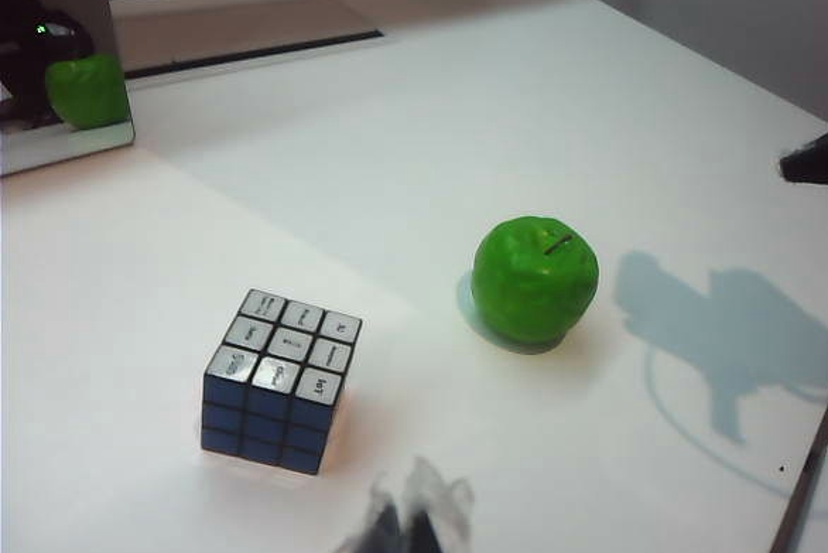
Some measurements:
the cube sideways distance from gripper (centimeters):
7.4 left
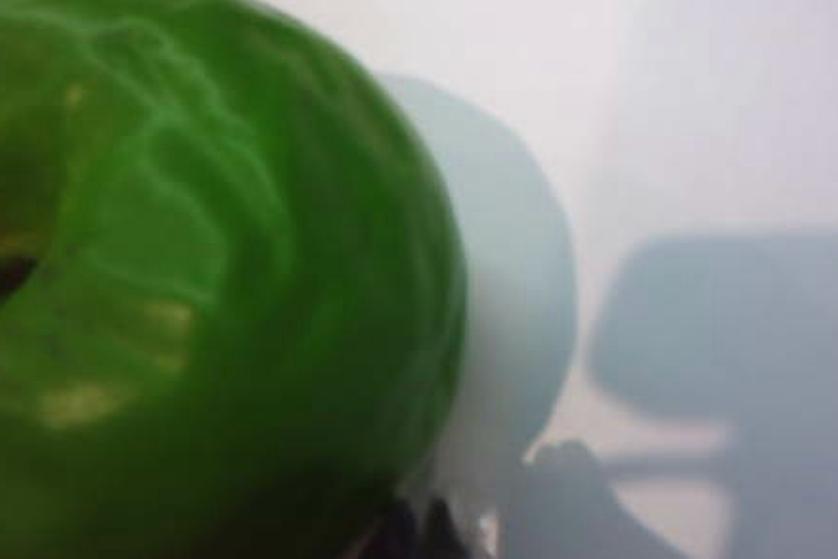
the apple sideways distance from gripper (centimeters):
2.0 left
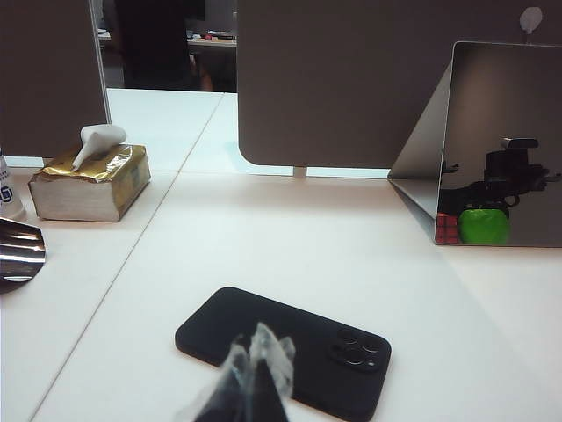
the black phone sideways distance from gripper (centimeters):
4.9 right
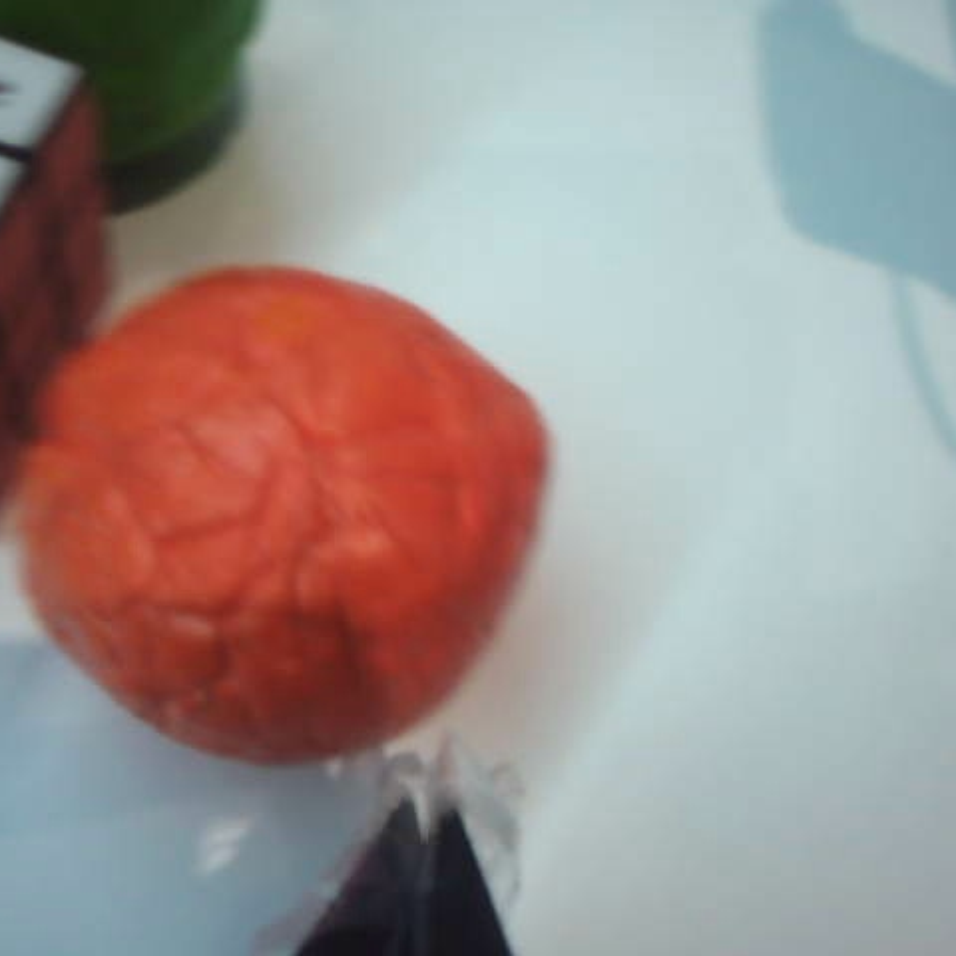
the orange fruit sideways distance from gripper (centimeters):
1.7 left
